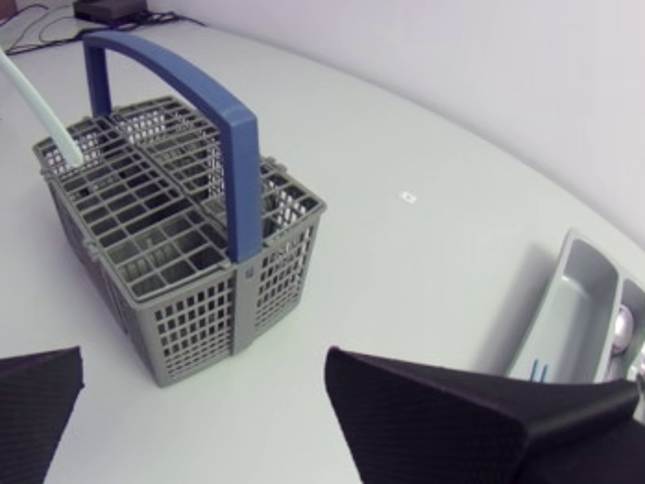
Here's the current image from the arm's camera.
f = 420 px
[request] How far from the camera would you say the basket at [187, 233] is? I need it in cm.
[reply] 25
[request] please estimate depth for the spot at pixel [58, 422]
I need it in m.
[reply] 0.07
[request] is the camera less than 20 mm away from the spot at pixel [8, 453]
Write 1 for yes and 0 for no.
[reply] 0
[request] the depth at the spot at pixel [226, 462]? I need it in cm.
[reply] 26
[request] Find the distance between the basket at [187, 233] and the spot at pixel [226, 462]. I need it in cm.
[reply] 17
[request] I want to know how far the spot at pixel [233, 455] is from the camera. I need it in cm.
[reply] 27
